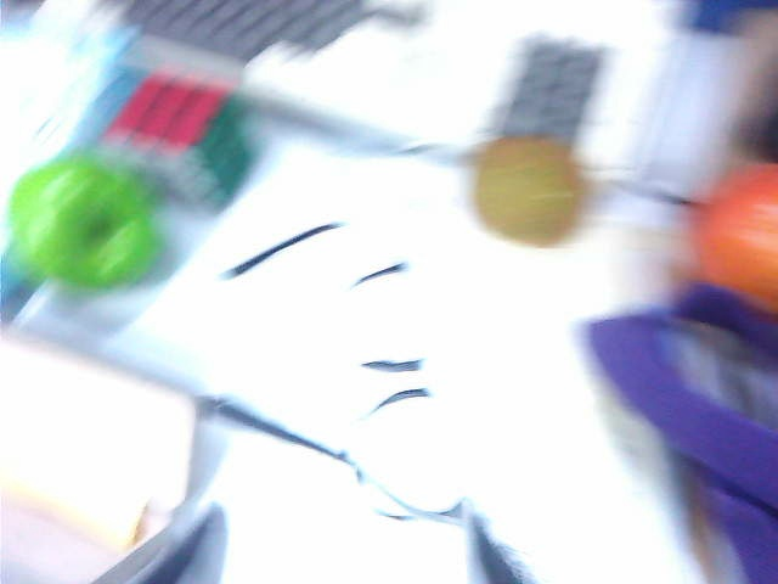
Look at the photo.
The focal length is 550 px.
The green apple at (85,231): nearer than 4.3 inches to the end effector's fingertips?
no

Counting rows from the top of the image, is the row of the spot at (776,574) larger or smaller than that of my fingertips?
larger

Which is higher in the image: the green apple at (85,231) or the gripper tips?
the green apple at (85,231)

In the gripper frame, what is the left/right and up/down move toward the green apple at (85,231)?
left by 6.2 inches, down by 1.7 inches

